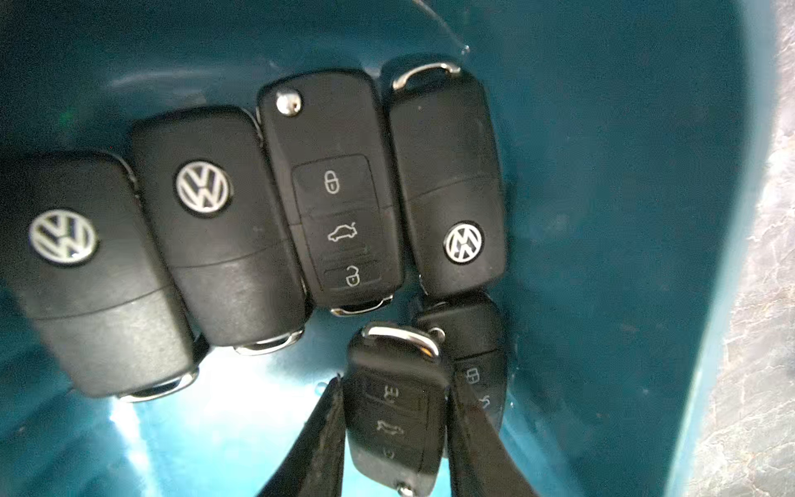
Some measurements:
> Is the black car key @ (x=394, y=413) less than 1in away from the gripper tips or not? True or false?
True.
